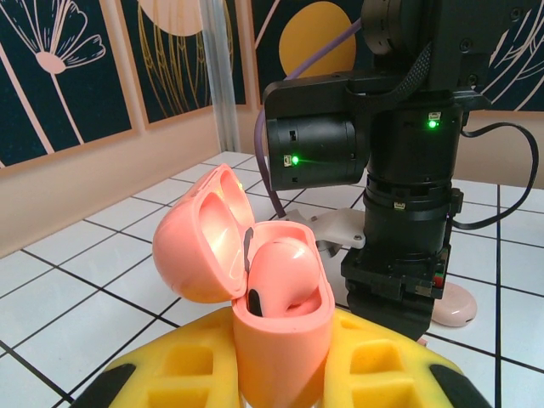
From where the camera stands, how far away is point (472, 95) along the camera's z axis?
7.87 inches

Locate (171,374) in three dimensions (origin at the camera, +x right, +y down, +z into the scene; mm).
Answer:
(-20, 33, 66)

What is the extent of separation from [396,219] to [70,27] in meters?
0.604

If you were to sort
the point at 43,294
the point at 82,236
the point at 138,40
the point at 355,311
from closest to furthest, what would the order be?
the point at 355,311 < the point at 43,294 < the point at 82,236 < the point at 138,40

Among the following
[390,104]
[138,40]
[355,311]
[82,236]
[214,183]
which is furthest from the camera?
[138,40]

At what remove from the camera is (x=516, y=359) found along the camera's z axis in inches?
10.81

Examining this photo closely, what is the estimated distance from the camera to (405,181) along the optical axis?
21.4 cm

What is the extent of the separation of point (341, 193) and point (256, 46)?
42.7 cm

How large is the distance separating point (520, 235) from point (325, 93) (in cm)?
39.3

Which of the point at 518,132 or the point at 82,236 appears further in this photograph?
the point at 518,132

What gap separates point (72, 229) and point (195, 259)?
572 mm

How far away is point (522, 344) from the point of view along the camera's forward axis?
28.6 cm

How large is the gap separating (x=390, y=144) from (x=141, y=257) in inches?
14.42

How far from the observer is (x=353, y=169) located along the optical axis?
0.207 meters

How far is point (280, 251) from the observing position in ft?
0.239

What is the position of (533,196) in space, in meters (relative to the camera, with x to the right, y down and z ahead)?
(0.414, -0.014, 0.524)

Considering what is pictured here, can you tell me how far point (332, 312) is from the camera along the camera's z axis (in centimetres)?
6.7

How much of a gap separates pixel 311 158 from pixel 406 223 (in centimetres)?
8.1

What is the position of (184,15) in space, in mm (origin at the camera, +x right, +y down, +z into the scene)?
(-191, -420, 737)

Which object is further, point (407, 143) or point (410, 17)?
point (407, 143)

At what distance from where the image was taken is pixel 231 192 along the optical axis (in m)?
0.094

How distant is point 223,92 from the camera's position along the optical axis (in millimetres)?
852
